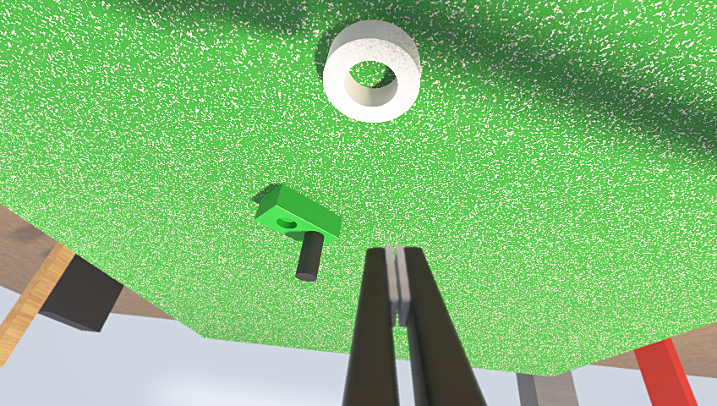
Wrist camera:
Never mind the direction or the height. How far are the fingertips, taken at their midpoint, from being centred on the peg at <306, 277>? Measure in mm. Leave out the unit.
214
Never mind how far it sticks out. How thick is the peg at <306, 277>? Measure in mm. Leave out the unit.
21
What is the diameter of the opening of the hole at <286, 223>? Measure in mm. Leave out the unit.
21
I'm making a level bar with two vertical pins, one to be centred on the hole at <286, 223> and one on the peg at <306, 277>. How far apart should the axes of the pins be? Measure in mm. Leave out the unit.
32
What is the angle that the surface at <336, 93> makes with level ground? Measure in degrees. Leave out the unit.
0
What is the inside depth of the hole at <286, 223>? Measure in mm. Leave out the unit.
8
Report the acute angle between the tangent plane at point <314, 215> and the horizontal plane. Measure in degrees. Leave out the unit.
90
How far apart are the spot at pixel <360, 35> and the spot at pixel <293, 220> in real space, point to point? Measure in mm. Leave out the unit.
189
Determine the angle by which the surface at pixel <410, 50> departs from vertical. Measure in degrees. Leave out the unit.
1
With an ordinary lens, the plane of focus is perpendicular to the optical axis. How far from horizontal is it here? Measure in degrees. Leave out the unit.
55
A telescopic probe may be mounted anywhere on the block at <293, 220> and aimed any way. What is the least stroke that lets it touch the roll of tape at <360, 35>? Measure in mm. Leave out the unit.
123
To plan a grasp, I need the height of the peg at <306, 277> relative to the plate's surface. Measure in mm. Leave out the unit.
45
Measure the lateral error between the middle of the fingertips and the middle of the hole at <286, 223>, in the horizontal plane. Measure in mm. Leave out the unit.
206
